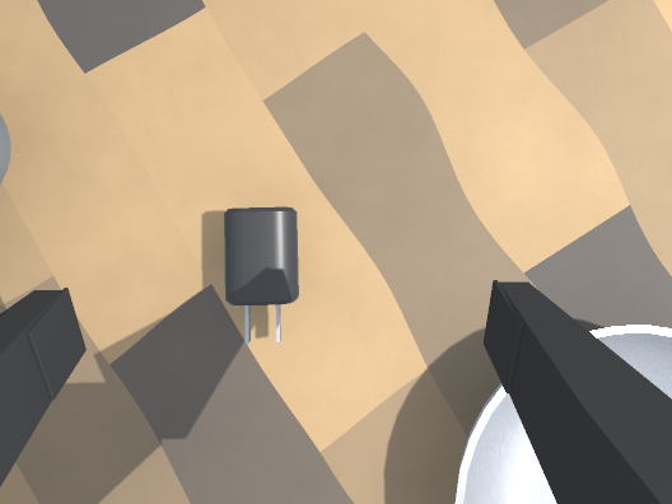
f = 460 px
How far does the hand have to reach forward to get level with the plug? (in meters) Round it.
0.07
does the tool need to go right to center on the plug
No.
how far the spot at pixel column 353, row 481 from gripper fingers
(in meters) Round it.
0.14
